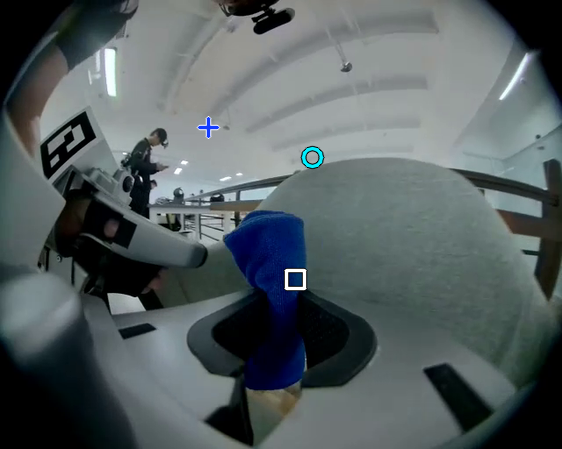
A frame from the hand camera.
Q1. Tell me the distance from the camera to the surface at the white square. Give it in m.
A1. 0.09 meters.

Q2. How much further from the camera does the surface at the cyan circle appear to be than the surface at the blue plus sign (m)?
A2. 2.17 meters.

